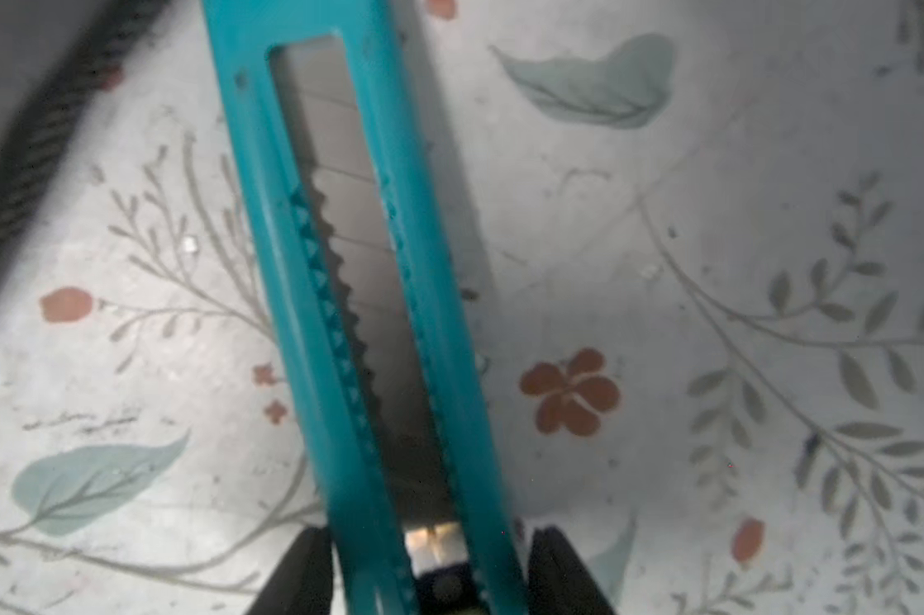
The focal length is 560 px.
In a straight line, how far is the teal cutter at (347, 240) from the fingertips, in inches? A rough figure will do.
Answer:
roughly 2 inches
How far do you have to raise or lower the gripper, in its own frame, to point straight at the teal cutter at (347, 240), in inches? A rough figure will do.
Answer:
up by 2 inches
